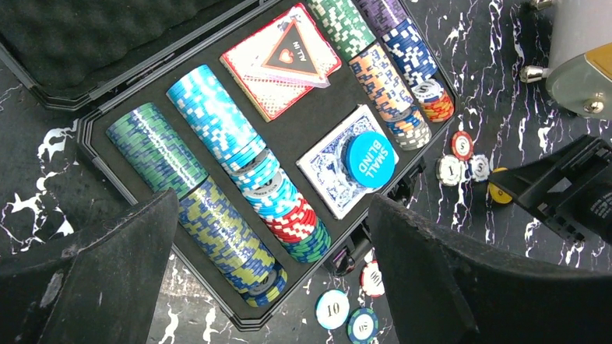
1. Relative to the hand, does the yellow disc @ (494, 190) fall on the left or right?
right
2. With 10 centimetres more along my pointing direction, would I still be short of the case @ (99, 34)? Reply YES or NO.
YES
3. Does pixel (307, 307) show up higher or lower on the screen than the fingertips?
lower
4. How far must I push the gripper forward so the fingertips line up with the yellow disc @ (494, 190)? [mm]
roughly 179 millimetres
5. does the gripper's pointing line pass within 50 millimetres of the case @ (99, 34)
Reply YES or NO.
NO
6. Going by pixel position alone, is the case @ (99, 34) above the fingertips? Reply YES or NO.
YES
